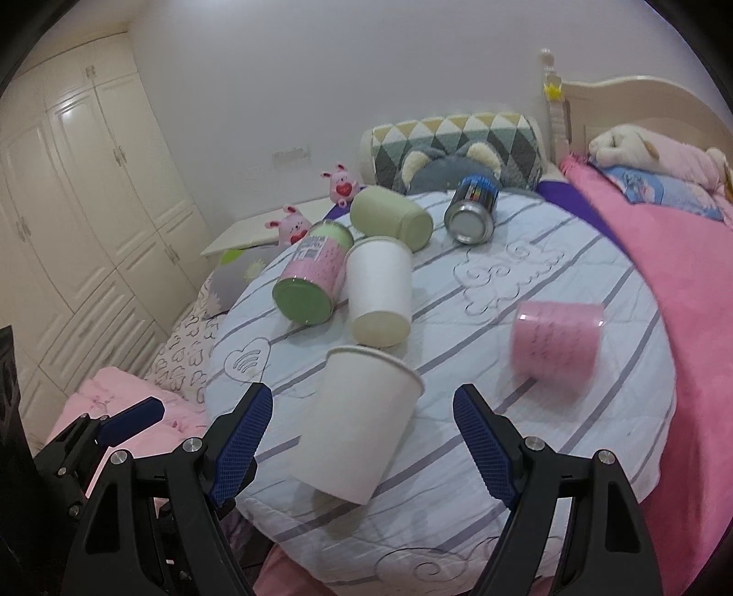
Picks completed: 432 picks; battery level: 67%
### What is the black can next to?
The black can is next to a pale green cylinder, near the grey cushion with ears.

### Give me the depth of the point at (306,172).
Around 52.9 inches.

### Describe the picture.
A gripper with dark blue pads reaches over a striped, cloud-patterned surface with several cups and cans on it, in a bedroom with white wardrobes and pink bedding.

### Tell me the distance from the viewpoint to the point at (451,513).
Depth: 5.4 inches.

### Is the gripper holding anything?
No, the gripper's jaws are open and don't appear to be holding anything.

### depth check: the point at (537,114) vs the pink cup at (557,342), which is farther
The point at (537,114) is farther.

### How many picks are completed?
432 picks are completed.

